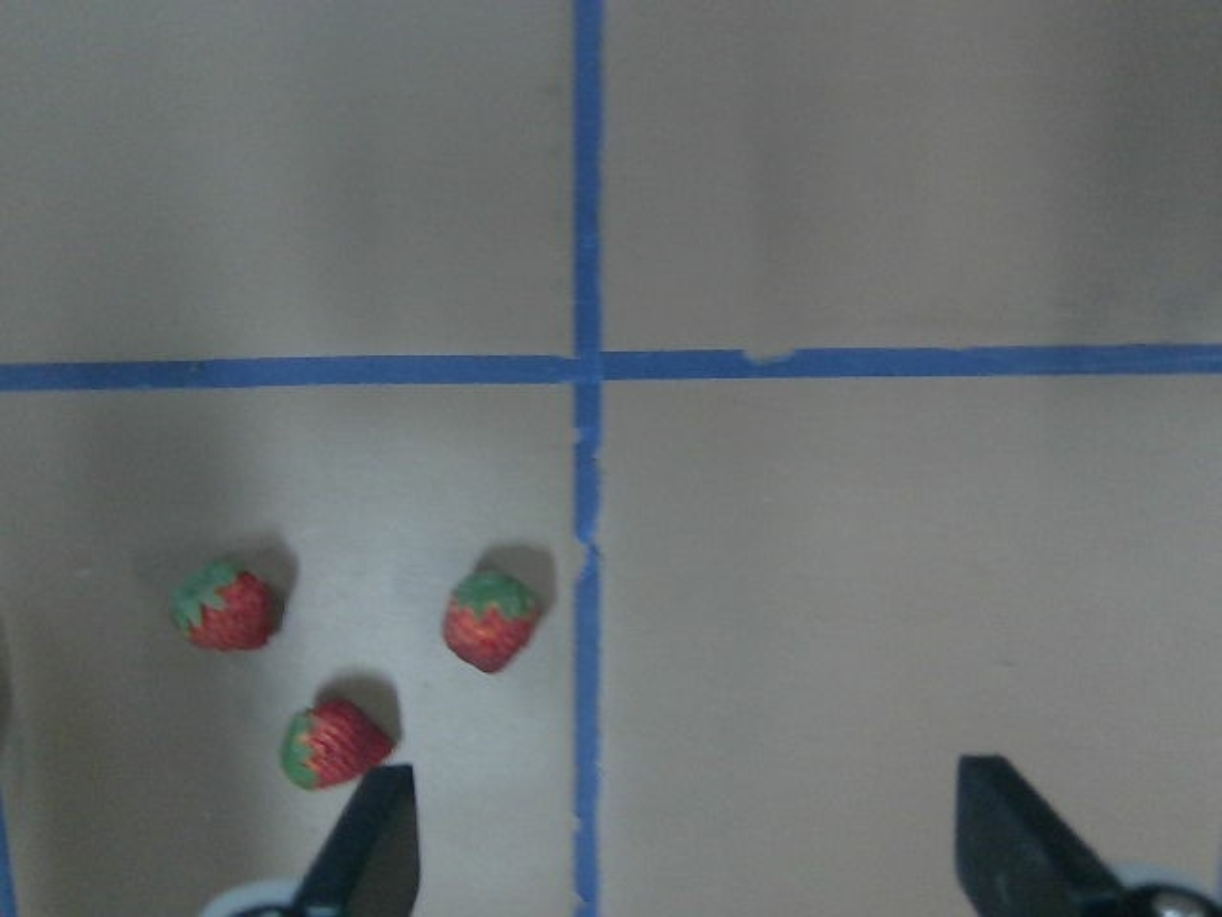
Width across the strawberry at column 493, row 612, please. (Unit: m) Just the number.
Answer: 0.030
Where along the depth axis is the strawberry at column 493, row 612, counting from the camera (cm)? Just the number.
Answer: 29.5
